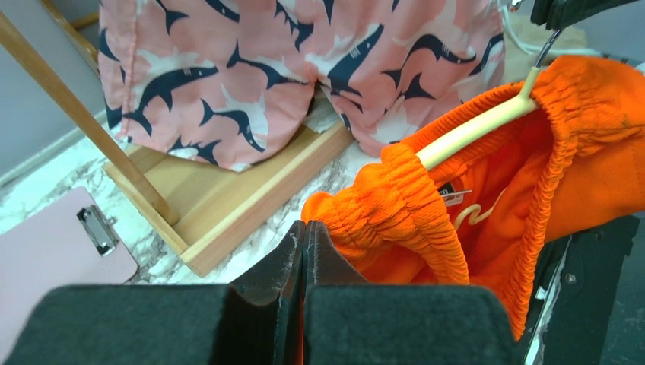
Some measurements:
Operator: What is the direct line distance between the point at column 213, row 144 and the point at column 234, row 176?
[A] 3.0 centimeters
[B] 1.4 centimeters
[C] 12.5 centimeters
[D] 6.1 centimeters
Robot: D
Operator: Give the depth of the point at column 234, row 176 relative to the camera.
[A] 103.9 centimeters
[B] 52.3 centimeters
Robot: B
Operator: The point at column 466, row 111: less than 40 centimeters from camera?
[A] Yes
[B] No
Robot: A
